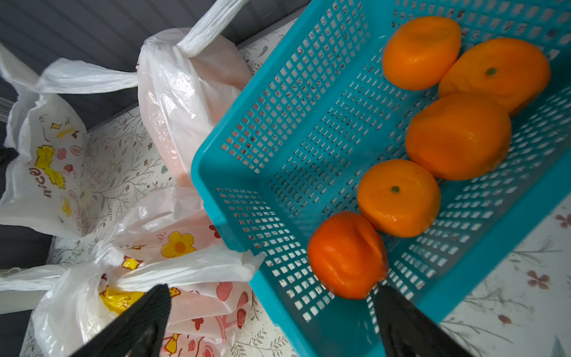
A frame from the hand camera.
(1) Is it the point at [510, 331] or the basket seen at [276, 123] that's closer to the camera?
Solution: the point at [510, 331]
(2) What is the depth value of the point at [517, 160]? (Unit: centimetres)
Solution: about 17.3 centimetres
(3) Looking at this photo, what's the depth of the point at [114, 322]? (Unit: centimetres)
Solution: about 6.9 centimetres
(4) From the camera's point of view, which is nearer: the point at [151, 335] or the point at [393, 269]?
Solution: the point at [151, 335]
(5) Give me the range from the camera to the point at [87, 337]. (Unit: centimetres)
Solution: about 17.6 centimetres
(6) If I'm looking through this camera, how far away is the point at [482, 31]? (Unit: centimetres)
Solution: about 22.5 centimetres
